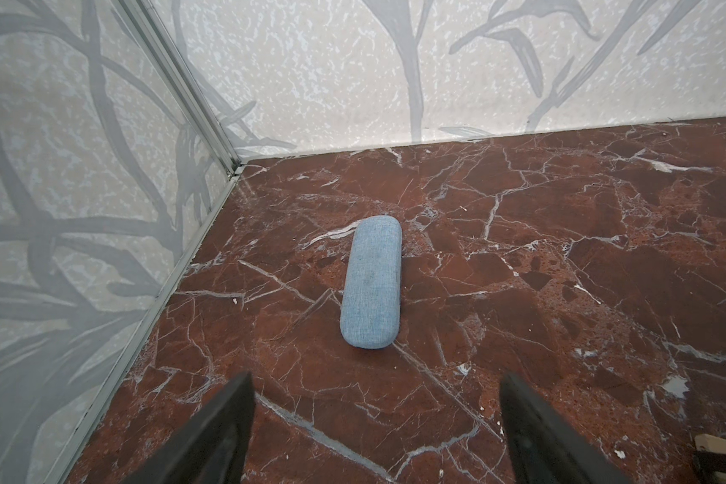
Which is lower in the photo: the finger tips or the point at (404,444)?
the point at (404,444)
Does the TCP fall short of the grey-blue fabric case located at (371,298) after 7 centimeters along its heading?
yes
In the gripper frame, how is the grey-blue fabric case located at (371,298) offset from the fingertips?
left by 0.6 centimeters, down by 10.3 centimeters, forward by 17.2 centimeters
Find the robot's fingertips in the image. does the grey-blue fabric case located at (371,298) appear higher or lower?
higher
